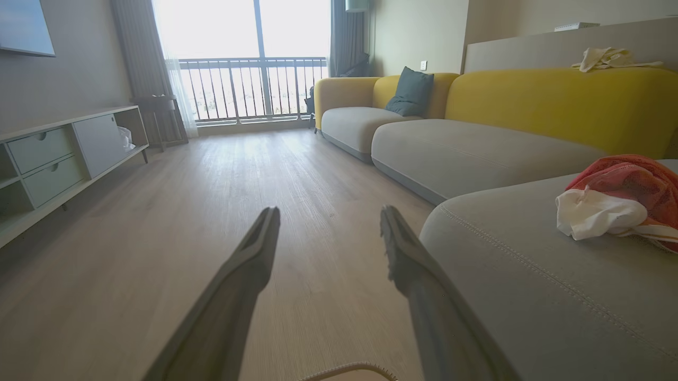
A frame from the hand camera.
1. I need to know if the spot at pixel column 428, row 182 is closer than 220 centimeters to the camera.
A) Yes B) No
A) Yes
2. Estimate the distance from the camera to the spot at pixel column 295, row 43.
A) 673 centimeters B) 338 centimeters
B) 338 centimeters
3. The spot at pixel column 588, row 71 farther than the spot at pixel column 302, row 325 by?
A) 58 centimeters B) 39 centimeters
B) 39 centimeters
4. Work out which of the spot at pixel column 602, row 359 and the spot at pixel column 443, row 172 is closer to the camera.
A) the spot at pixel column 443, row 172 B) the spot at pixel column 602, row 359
B) the spot at pixel column 602, row 359
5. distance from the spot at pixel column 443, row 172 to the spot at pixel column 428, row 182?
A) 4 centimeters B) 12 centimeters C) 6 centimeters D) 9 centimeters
B) 12 centimeters
